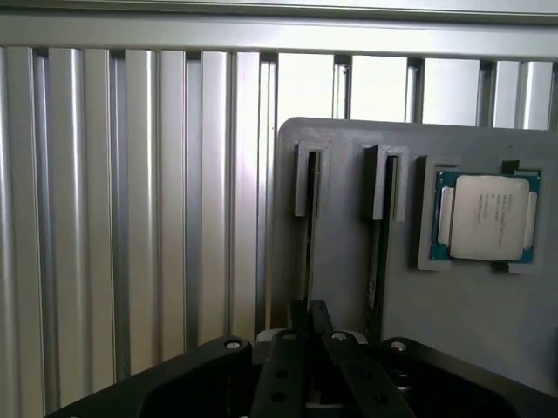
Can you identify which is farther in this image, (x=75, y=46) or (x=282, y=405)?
(x=75, y=46)

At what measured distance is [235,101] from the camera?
0.183 metres

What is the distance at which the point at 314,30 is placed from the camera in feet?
0.594

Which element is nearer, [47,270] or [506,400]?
[506,400]

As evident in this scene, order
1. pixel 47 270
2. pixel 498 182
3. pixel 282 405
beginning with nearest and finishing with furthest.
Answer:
pixel 282 405, pixel 498 182, pixel 47 270

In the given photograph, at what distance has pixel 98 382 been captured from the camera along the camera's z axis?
0.190 metres

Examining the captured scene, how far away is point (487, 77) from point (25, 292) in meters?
0.281

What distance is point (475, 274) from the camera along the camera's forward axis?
183mm

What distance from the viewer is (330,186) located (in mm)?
179

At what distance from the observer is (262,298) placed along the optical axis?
0.621ft

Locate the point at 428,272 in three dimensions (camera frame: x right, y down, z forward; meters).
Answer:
(0.080, 0.032, 0.183)

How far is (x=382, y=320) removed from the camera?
16.3cm

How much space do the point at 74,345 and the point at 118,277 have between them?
0.148ft

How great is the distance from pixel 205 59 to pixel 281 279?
12.4 cm

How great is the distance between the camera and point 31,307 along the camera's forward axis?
18.7 cm

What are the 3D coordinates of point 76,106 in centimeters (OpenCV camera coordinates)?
(-10.8, -5.7, 18.1)

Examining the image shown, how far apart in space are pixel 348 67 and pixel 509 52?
88mm

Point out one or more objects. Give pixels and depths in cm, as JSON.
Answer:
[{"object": "ram", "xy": [309, 252], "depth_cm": 17.2}, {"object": "processor chip", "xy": [487, 217], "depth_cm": 16.7}, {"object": "slatted counter", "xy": [130, 219], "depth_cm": 18.6}, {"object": "gray holder", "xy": [487, 323], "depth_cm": 18.6}]
